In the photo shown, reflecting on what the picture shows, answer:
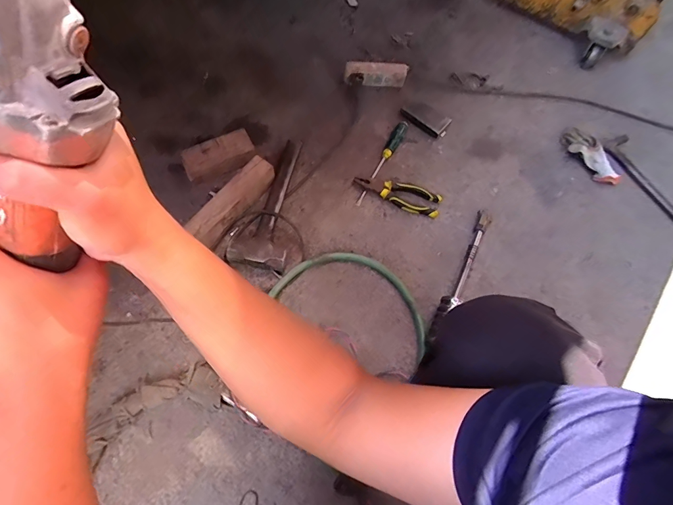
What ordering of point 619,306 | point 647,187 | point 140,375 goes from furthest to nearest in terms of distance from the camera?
point 647,187, point 619,306, point 140,375

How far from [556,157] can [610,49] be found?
1.221 ft

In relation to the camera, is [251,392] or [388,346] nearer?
[251,392]

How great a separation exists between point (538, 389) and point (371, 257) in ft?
1.696

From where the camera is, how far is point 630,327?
0.768 meters

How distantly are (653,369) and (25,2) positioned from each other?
172.6 centimetres

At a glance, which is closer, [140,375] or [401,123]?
[140,375]

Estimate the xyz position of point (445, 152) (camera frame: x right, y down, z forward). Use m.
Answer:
(0.258, -0.235, 0.903)

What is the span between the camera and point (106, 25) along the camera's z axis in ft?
3.551

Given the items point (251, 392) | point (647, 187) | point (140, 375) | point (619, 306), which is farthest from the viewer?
point (647, 187)

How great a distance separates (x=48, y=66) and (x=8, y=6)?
0.090 ft

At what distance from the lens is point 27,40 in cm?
18.0

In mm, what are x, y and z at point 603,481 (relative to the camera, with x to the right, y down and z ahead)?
(143, 123, 205)

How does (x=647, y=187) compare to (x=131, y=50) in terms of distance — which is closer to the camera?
(x=647, y=187)

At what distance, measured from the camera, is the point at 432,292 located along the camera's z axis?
76.6 centimetres

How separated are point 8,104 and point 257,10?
1.247 m

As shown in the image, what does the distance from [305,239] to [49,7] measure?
0.626 m

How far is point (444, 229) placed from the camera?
0.820m

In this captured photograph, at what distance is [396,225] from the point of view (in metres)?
0.823

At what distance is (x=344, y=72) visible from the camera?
0.965 meters

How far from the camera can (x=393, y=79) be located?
959 millimetres

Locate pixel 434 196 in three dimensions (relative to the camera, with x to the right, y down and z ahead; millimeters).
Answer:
(215, -124, 843)

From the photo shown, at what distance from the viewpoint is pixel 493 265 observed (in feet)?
2.593
